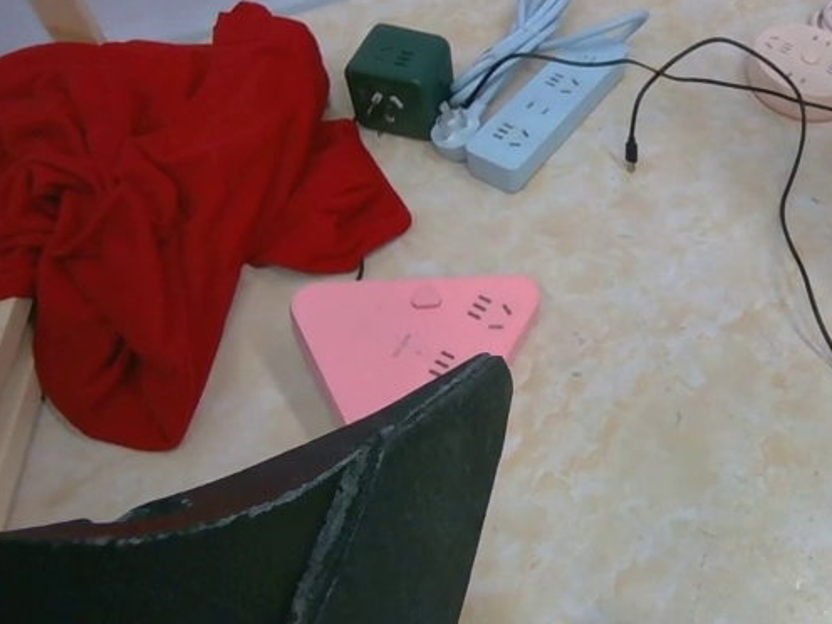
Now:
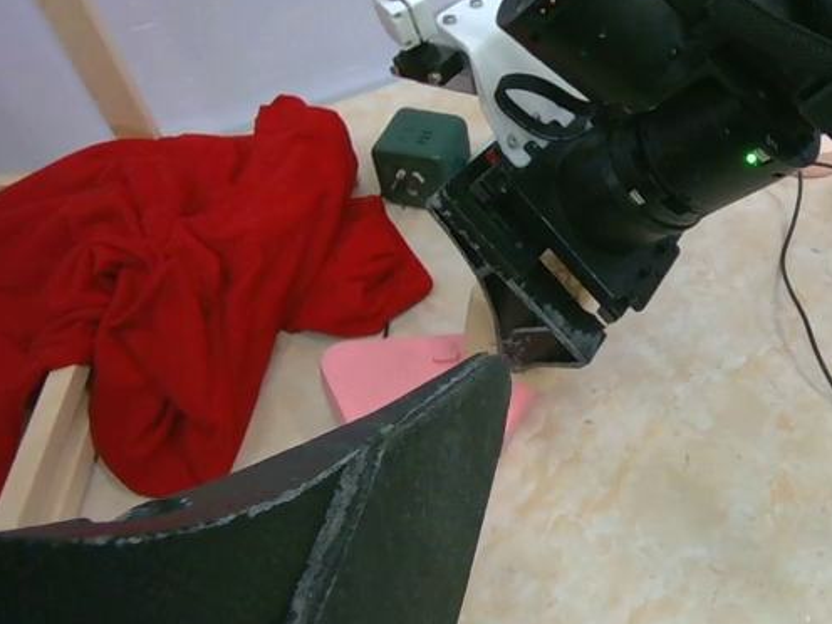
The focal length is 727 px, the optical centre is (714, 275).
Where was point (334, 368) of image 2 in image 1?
[305, 310]
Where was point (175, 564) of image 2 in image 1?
on the gripper
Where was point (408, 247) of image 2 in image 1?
[385, 178]
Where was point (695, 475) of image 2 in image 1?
[686, 434]
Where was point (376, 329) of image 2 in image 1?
[350, 267]
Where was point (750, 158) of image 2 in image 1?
moved
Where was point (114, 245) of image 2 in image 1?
[55, 165]
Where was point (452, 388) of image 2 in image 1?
on the gripper
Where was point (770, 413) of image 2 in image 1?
[765, 371]
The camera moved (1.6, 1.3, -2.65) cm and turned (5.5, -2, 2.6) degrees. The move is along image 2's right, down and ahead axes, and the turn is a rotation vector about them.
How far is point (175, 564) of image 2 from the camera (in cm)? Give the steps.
In image 1: it moves with the camera, so can't triangulate
Depth ≈ 5.7 cm
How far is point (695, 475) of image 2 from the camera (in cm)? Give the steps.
In image 1: (686, 434)
Lens distortion: small
Corrected for the turn = (686, 434) rotated by (-5.5, 2, -2.6) degrees = (720, 509)
Parallax in y = 509 − 475 = 34 px
Pixels from centre = 509 − 275 = 234 px
Depth = (focal length × move down − pixels from centre × move ahead) / parallax = (727 × 1.3 − 234 × (-2.65)) / 34 = (945.1 − (-620.1)) / 34 = 1565.2 / 34 = 46.0 cm
